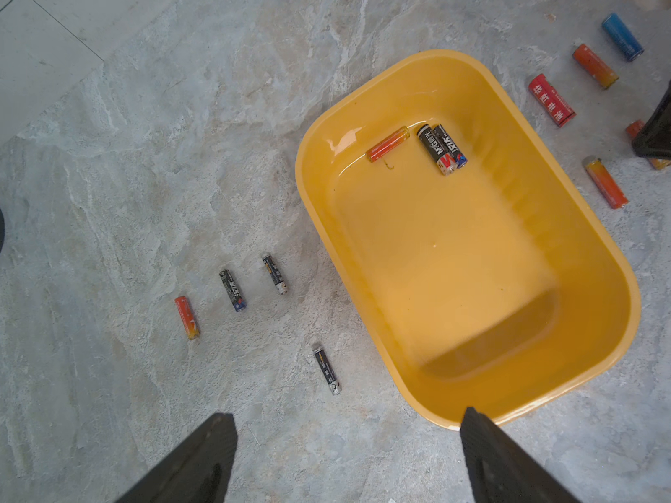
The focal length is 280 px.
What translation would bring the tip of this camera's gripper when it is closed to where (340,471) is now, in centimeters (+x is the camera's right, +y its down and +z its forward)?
(0.0, 12.9, 15.0)

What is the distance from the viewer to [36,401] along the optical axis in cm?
32.7

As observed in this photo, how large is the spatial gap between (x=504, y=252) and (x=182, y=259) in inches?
12.61

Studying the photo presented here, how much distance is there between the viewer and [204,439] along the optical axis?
0.078m

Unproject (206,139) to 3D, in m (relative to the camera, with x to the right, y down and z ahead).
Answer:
(-0.142, -0.117, 0.328)

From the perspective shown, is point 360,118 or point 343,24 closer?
point 360,118

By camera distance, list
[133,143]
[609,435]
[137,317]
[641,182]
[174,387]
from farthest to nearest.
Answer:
[133,143] → [137,317] → [174,387] → [641,182] → [609,435]

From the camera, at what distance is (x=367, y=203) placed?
271mm

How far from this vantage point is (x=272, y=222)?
0.966ft

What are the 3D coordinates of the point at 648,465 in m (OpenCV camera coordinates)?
(0.238, 0.151, 0.194)

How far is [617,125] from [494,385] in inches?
9.31

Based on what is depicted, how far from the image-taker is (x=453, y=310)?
9.42 inches

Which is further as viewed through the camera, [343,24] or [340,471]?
[343,24]

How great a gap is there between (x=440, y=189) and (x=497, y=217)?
0.056 m

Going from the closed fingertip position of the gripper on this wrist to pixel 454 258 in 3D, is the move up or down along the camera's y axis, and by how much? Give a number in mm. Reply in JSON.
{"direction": "up", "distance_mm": 47}

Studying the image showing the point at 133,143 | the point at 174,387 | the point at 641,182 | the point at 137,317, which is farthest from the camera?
the point at 133,143

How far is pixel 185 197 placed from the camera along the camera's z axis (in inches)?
12.72

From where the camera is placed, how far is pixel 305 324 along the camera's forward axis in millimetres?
271

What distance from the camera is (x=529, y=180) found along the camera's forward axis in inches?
8.31

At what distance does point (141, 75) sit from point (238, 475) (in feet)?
1.420

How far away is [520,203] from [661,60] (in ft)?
0.569

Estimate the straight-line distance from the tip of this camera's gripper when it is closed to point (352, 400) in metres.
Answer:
0.173

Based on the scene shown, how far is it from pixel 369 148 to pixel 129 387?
1.105 ft

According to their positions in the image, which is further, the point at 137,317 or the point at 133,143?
the point at 133,143

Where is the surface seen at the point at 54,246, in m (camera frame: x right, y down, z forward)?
(-0.332, -0.005, 0.355)

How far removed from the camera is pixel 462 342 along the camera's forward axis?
0.767 feet

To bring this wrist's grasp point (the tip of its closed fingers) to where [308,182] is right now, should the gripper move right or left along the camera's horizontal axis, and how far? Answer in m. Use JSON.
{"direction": "left", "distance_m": 0.027}
